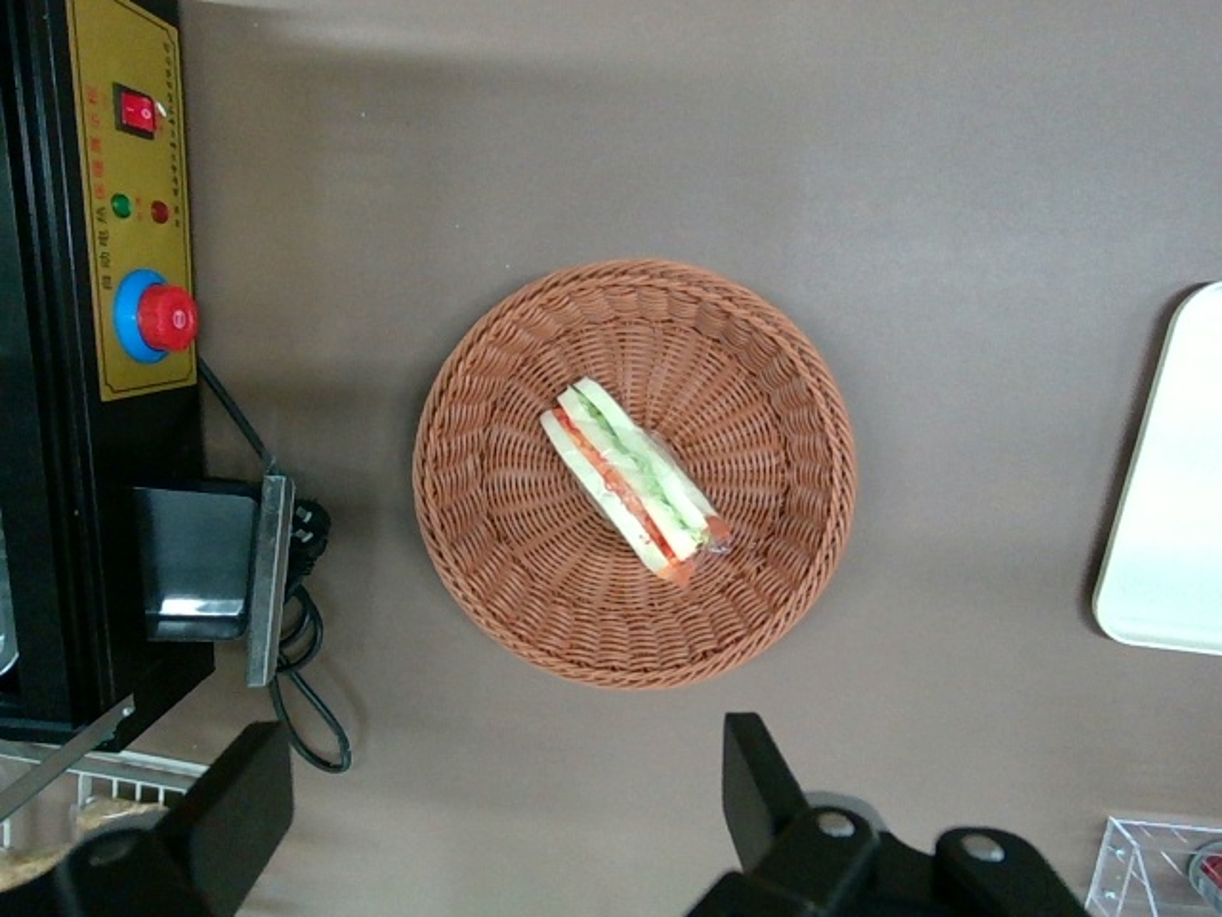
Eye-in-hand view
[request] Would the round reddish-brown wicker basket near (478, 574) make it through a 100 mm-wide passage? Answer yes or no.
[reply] no
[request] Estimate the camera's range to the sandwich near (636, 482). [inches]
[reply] 17.6 in from the camera.
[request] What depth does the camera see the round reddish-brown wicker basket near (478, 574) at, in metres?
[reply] Its depth is about 0.527 m.
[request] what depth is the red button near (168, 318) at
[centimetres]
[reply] The depth is 45.8 cm.
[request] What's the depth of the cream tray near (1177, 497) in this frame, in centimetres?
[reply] Depth: 52.7 cm.
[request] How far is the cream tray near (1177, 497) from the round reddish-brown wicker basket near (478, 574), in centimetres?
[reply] They're about 50.3 cm apart.
